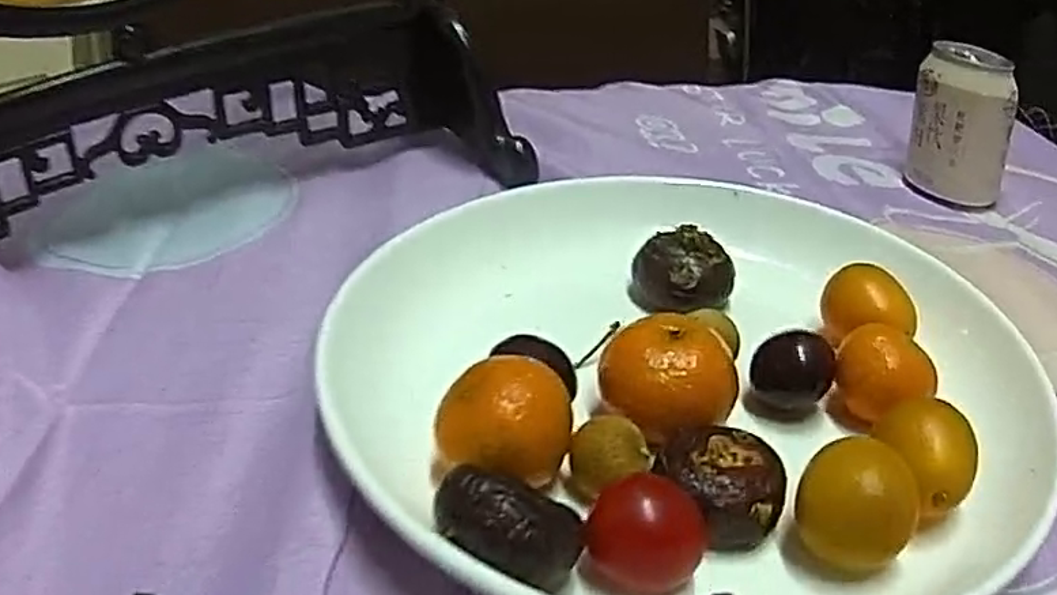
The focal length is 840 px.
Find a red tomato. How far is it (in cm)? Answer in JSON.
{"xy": [644, 524], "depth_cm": 20.3}
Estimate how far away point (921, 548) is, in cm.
21.7
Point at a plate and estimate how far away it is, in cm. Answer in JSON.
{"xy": [538, 259], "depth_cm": 35.2}
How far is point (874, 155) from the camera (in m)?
0.482
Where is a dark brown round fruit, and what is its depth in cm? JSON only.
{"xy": [727, 469], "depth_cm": 22.2}
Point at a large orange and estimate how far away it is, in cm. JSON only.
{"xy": [667, 371], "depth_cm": 24.7}
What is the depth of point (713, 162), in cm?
47.2
